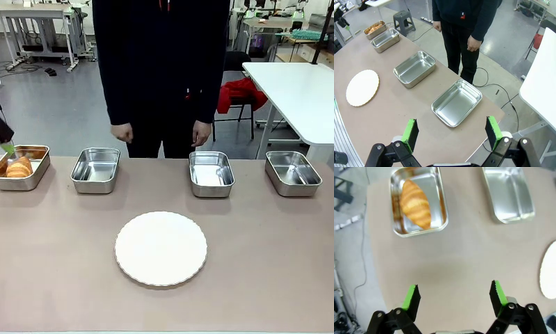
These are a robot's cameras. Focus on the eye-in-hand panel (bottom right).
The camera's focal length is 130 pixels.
In the comparison between the bread at <415, 204> and the surface at <507, 324>, the closer to the camera is the surface at <507, 324>.
The surface at <359, 186> has a depth from the camera of 45.1 inches.
The range from the camera to the surface at <492, 174> is 12.0 inches.
The depth of the surface at <489, 261> is 13.1 inches.
Of the surface at <424, 181> and the surface at <346, 237>, the camera is farther from the surface at <346, 237>.
The surface at <423, 259> has a depth from the camera of 13.0 inches.
Going straight from the surface at <489, 261> to the bread at <415, 204> covers 9.4 inches.
